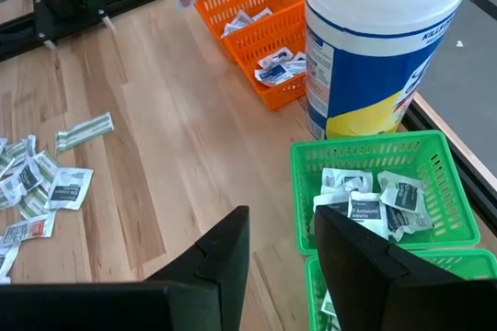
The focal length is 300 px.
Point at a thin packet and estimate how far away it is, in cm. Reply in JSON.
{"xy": [402, 196], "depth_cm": 31.0}
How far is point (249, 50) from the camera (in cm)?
41.8
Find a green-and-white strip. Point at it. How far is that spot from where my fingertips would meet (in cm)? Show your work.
Where the fingertips would meet: pixel (286, 215), depth ≈ 10.9 cm
Green-and-white strip: pixel (98, 127), depth ≈ 42.5 cm
Forward = object depth − fingertip depth = 42.5 − 10.9 = 31.6 cm
Right of the fingertips ≈ -24.0 cm
Down from the fingertips ≈ -7.2 cm
Distance = √(forward² + right² + down²) = √(31.6² + (-24.0)² + (-7.2)²) = 40.3 cm
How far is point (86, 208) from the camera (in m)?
0.370
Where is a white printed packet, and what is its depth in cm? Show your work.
Position in the image: (71, 183)
Edge pixels: (62, 208), (75, 168)
Apparent size = √((75 − 62)² + (208 − 168)²) = 42 px
True size ≈ 5.5 cm
Distance from the camera = focal length × true size / apparent size = 300 × 5.5 / 42 = 39.3 cm
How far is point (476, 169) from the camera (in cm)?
31.3
